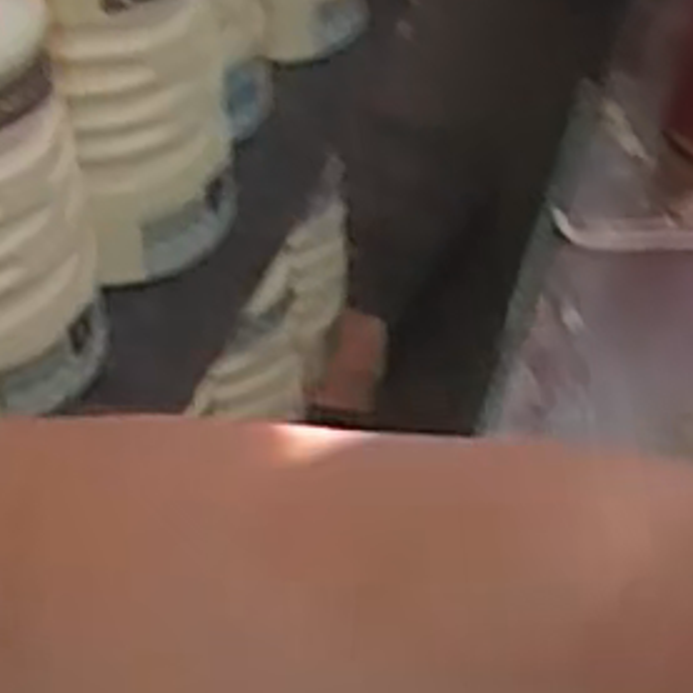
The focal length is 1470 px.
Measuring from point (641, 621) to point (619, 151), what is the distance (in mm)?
639

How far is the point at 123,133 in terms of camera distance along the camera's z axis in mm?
643

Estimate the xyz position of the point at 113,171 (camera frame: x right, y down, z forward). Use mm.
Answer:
(-103, -77, 654)

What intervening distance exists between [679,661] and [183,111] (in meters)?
0.456

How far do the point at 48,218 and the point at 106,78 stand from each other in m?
0.077

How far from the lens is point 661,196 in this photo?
0.827 m

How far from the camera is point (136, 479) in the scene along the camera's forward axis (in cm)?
32.6

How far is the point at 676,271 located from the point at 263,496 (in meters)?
0.528

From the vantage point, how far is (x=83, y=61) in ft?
2.009

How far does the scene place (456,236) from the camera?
1745mm

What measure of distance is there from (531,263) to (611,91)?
15.0cm

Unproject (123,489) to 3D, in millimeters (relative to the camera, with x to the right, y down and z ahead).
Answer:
(-49, 32, 326)

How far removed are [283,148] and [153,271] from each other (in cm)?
15.5

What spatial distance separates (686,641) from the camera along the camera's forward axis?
0.803 ft

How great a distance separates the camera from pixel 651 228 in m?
0.813

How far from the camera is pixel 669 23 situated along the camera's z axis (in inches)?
39.19

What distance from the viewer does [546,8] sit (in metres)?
1.676

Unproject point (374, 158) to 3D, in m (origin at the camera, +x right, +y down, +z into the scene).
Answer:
(0.032, -0.217, 1.709)
